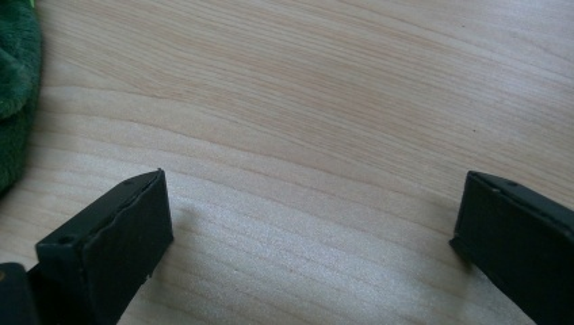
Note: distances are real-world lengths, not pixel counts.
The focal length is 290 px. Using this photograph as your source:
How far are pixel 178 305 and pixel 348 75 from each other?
0.106m

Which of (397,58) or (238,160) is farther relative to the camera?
(397,58)

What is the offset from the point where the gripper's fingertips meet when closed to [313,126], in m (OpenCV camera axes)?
(0.002, -0.022, 0.001)

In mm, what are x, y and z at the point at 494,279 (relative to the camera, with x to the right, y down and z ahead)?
(51, 28, 71)

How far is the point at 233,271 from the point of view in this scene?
0.089m

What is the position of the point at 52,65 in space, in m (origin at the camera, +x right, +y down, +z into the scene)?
(-0.103, -0.043, 0.128)

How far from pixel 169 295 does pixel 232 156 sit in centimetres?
4.9

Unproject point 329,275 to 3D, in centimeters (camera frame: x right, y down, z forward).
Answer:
(1.3, 3.4, 8.9)

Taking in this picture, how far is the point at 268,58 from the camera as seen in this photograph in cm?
13.0

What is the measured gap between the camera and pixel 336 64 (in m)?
0.128

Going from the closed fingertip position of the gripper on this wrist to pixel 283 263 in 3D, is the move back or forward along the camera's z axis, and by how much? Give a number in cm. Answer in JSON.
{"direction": "back", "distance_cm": 2.2}

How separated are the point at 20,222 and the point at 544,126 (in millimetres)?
193

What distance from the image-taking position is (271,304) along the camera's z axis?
0.281 feet

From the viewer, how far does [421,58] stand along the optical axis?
0.130 meters

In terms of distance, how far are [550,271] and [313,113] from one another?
83 millimetres

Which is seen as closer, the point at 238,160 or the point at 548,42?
the point at 238,160

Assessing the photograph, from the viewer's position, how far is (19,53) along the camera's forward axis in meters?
0.119

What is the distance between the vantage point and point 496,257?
7.1cm

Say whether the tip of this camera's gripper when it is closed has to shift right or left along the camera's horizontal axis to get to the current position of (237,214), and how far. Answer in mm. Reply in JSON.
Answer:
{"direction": "left", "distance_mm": 25}

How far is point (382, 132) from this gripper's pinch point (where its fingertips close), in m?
0.035

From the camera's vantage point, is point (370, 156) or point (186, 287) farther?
point (370, 156)

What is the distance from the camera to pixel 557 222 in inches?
2.27

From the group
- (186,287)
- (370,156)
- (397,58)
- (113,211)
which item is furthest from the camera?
(397,58)

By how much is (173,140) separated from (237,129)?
0.079ft

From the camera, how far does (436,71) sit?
12.7 centimetres

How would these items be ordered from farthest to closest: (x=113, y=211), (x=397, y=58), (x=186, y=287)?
(x=397, y=58), (x=186, y=287), (x=113, y=211)

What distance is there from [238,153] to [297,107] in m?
0.030
